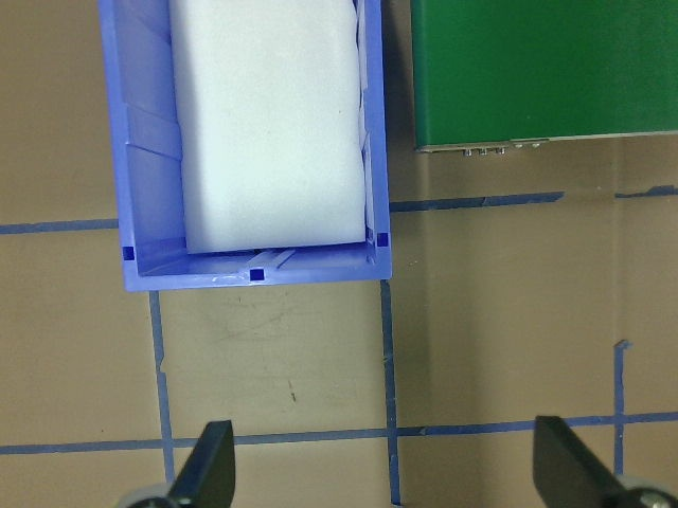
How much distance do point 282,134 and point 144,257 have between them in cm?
17.0

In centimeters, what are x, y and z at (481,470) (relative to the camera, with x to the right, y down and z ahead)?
(14.9, 23.2, 52.6)

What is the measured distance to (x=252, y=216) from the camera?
1.537 ft

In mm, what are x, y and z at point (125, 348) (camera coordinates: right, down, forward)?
(-232, 100, 521)

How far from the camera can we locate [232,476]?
0.140 m

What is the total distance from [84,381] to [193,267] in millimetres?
225

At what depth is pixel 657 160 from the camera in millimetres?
488

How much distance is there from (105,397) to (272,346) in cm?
19.1

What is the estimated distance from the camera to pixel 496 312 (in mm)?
508

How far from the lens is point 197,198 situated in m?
0.467

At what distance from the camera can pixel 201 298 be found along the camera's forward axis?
51.4 centimetres

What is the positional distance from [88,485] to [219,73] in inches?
18.22

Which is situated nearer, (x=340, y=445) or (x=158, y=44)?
(x=158, y=44)

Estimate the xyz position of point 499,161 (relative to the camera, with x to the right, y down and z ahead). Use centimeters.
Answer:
(15.7, -9.3, 49.1)

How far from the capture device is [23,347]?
524 millimetres

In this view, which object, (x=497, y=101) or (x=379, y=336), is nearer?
(x=497, y=101)

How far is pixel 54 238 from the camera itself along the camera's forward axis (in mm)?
510

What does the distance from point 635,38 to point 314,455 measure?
1.641ft

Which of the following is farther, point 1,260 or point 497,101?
point 1,260

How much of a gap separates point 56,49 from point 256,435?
1.469 feet

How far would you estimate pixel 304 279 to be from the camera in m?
0.370
